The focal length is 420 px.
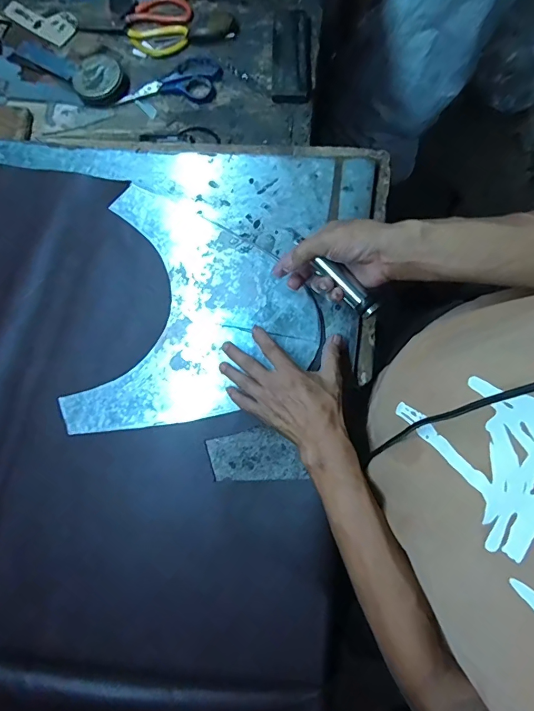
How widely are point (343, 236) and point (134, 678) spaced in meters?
0.53

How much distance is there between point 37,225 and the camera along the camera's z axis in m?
0.59

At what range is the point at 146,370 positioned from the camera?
0.54 m

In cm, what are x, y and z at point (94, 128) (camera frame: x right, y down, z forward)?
(-26.3, -34.5, 63.6)

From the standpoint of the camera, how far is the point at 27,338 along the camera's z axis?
0.56 meters

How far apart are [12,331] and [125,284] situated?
161mm

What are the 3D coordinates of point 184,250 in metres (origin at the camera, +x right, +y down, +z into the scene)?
(-0.112, -0.142, 0.565)

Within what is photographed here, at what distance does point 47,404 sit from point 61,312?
12.4 centimetres

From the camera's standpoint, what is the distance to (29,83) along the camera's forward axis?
26.02 inches

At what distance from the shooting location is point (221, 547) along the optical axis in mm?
502

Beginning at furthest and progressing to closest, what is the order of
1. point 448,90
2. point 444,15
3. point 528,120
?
point 528,120 > point 448,90 > point 444,15

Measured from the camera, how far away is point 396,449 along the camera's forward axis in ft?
1.27

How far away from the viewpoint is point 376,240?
16.54 inches

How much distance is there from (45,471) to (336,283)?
0.43 m

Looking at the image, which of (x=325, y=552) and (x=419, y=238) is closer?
(x=419, y=238)

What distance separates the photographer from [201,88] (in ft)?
2.06

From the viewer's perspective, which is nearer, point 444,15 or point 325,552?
point 325,552

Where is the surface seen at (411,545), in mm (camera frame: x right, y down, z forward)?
(116, 153, 339)

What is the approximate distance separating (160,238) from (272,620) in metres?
0.50

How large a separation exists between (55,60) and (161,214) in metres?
0.32

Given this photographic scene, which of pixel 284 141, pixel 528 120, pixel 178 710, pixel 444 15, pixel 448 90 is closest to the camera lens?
pixel 178 710

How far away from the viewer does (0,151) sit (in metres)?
0.62

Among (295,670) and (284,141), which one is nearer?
(295,670)
